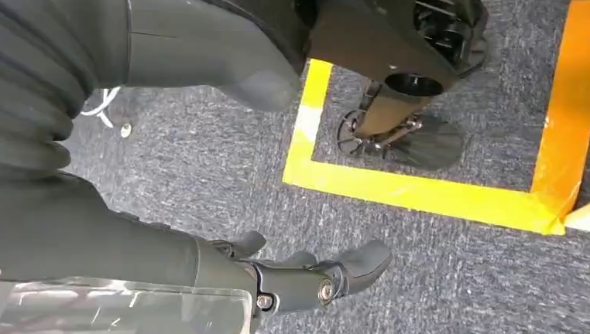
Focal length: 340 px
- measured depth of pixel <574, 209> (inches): 19.5
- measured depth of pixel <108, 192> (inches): 43.3
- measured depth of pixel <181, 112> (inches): 39.2
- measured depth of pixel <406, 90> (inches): 11.7
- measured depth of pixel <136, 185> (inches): 40.8
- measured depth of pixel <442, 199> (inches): 23.2
